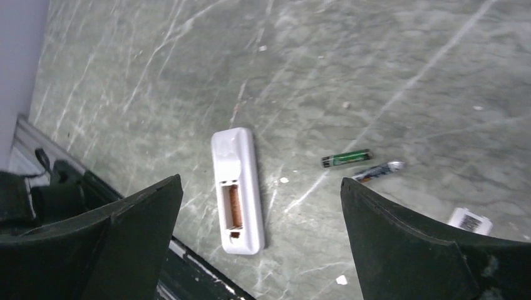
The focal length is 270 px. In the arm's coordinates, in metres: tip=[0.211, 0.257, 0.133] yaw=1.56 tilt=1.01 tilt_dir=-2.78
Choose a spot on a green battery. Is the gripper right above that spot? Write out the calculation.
Green battery: pixel (360, 155)
Spot straight below the gripper: (330, 173)
Error right in the picture ≈ 0.030 m
Error up in the picture ≈ 0.016 m
Picture right, in the arm's axes = (cos(yaw), sin(yaw)) = (cos(1.56), sin(1.56)) = (0.011, 1.000)
Picture up, in the arm's axes = (-sin(yaw), cos(yaw)) = (-1.000, 0.011)
Move = error right · picture right + error up · picture up = 0.030 · (0.011, 1.000) + 0.016 · (-1.000, 0.011) = (-0.016, 0.030) m
Goal = tip + move = (0.211, 0.257) + (-0.016, 0.030) = (0.195, 0.287) m
Length of the move = √((-0.016)² + 0.030²) = 0.034 m
Lined up (within 0.02 m)? 0.034 ≥ 0.02, so no
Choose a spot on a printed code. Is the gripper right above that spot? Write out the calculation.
Printed code: pixel (473, 224)
Spot straight below the gripper: (330, 173)
Error right in the picture ≈ 0.108 m
Error up in the picture ≈ -0.035 m
Picture right, in the arm's axes = (cos(yaw), sin(yaw)) = (cos(1.56), sin(1.56)) = (0.011, 1.000)
Picture up, in the arm's axes = (-sin(yaw), cos(yaw)) = (-1.000, 0.011)
Move = error right · picture right + error up · picture up = 0.108 · (0.011, 1.000) + (-0.035) · (-1.000, 0.011) = (0.036, 0.108) m
Goal = tip + move = (0.211, 0.257) + (0.036, 0.108) = (0.247, 0.365) m
Length of the move = √(0.036² + 0.108²) = 0.114 m
Lined up (within 0.02 m)? 0.114 ≥ 0.02, so no
